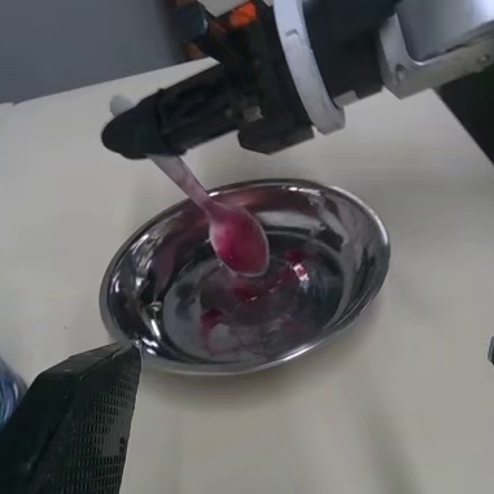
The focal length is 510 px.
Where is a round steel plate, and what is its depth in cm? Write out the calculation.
Location: (367, 243)
Opposite edges: (108, 332), (381, 222)
Span in pixels = sqrt((381 - 108)^2 + (332 - 222)^2) = 294 px
Actual span: about 13.1 cm
Distance from the camera = focal length * actual span / span in pixels = 510 * 13.1 / 294 = 22.7 cm
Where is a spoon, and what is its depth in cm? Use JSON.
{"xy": [234, 237], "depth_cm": 24.2}
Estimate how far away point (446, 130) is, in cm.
34.0
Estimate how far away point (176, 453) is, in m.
0.199
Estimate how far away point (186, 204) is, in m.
0.276
